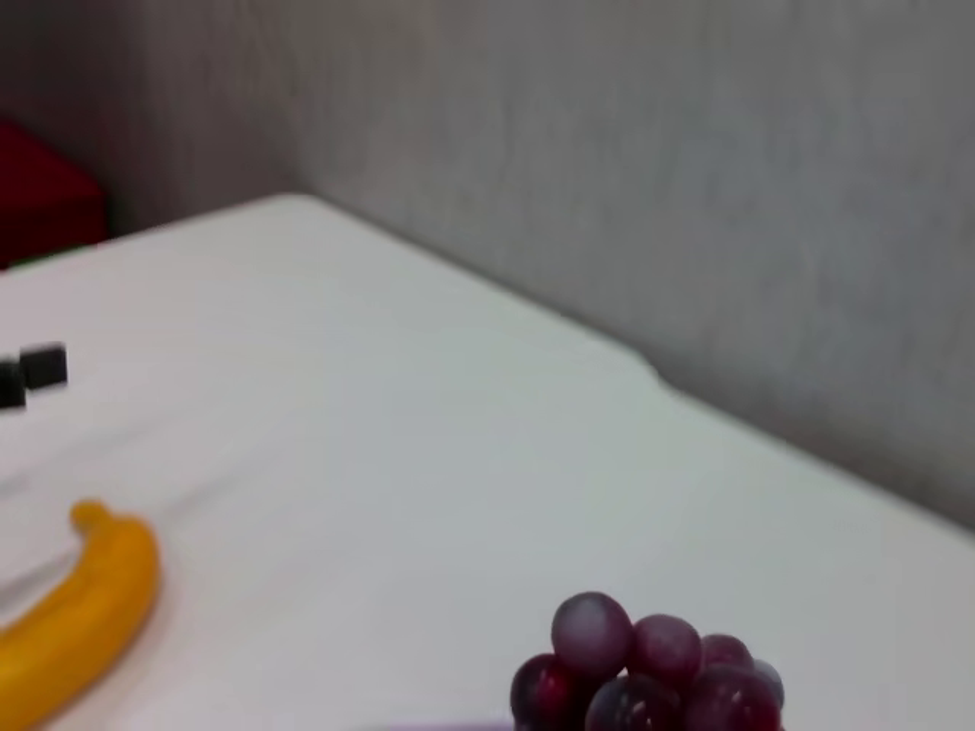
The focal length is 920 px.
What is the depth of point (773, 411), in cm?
64.4
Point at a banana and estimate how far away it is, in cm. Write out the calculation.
Location: (69, 640)
Edge pixels: (36, 604), (120, 654)
Apparent span = sqrt((120 - 36)^2 + (654 - 604)^2) = 98 px
Actual span ≈ 4.1 cm
Depth = focal length * actual span / apparent span = 920 * 4.1 / 98 = 38.5 cm
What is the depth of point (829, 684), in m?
0.43
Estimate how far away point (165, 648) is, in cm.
41.2
